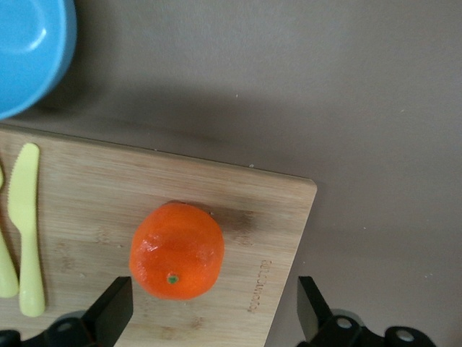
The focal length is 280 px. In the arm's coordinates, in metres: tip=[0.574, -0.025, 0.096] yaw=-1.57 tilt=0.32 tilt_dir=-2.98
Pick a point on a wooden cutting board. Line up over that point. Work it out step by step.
Wooden cutting board: pixel (99, 188)
Spot straight below the gripper: (215, 234)
Gap right in the image ≈ -0.096 m
Gap up in the image ≈ 0.023 m
Image right, in the arm's axes = (cos(yaw), sin(yaw)) = (cos(-1.57), sin(-1.57)) = (0.001, -1.000)
Image up, in the arm's axes = (-sin(yaw), cos(yaw)) = (1.000, 0.001)
Move = gap right * image right + gap up * image up = -0.096 * (0.001, -1.000) + 0.023 * (1.000, 0.001) = (0.023, 0.096) m
Goal = tip + move = (0.574, -0.025) + (0.023, 0.096) = (0.597, 0.071) m
Length of the move = sqrt(0.023^2 + 0.096^2) = 0.099 m
Lined up to begin with (within 0.02 m)? 0.099 >= 0.02, so no
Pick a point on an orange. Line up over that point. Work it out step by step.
Orange: pixel (177, 252)
Spot straight below the gripper: (215, 234)
Gap right in the image ≈ -0.026 m
Gap up in the image ≈ -0.001 m
Image right, in the arm's axes = (cos(yaw), sin(yaw)) = (cos(-1.57), sin(-1.57)) = (0.001, -1.000)
Image up, in the arm's axes = (-sin(yaw), cos(yaw)) = (1.000, 0.001)
Move = gap right * image right + gap up * image up = -0.026 * (0.001, -1.000) + (-0.001) * (1.000, 0.001) = (-0.001, 0.026) m
Goal = tip + move = (0.574, -0.025) + (-0.001, 0.026) = (0.573, 0.001) m
Length of the move = sqrt((-0.001)^2 + 0.026^2) = 0.026 m
Lined up to begin with (within 0.02 m)? 0.026 >= 0.02, so no
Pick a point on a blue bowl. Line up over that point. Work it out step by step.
Blue bowl: pixel (37, 28)
Spot straight below the gripper: (215, 234)
Gap right in the image ≈ -0.114 m
Gap up in the image ≈ 0.142 m
Image right, in the arm's axes = (cos(yaw), sin(yaw)) = (cos(-1.57), sin(-1.57)) = (0.001, -1.000)
Image up, in the arm's axes = (-sin(yaw), cos(yaw)) = (1.000, 0.001)
Move = gap right * image right + gap up * image up = -0.114 * (0.001, -1.000) + 0.142 * (1.000, 0.001) = (0.142, 0.114) m
Goal = tip + move = (0.574, -0.025) + (0.142, 0.114) = (0.716, 0.089) m
Length of the move = sqrt(0.142^2 + 0.114^2) = 0.182 m
Lined up to begin with (within 0.02 m)? 0.182 >= 0.02, so no
